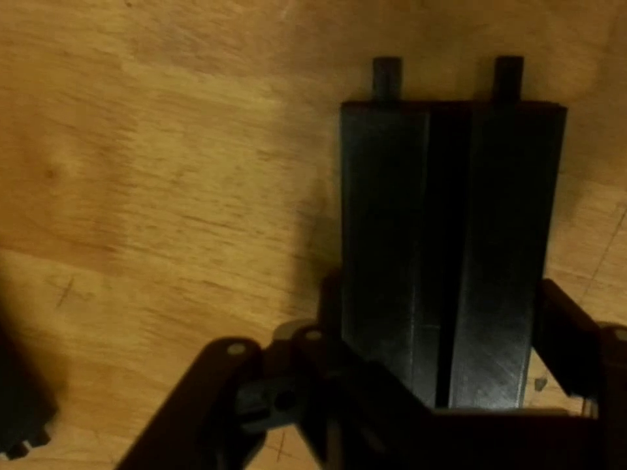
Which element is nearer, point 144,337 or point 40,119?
point 40,119

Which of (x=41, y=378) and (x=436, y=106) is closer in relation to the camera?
(x=436, y=106)

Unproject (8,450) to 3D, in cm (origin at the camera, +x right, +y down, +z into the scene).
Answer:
(-11.8, 8.4, 19.5)

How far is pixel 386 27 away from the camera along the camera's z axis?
0.463 feet

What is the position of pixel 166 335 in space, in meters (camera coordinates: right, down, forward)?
(-0.056, 0.039, 0.190)

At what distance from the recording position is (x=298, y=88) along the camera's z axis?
0.151 meters

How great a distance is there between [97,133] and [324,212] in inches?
3.10

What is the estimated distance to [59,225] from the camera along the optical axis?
17.8 centimetres

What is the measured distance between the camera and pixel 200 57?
0.151m

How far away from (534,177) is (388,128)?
43mm

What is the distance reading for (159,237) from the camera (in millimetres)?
175

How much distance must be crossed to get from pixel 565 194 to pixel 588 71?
38 millimetres

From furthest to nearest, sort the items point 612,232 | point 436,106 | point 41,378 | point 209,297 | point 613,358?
point 41,378, point 209,297, point 612,232, point 436,106, point 613,358

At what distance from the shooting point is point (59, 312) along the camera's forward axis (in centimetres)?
19.2

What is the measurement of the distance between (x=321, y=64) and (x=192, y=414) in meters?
0.105

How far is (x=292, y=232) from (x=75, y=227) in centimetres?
7.8

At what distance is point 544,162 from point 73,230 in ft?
0.520

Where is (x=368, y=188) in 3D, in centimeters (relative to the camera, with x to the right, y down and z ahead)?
(1.6, -1.3, 13.7)

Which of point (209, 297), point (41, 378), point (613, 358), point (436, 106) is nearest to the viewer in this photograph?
point (613, 358)

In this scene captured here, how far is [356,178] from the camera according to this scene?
136 mm

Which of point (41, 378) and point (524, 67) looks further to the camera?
point (41, 378)

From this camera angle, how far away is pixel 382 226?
139mm

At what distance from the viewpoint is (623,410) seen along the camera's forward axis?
0.083 m
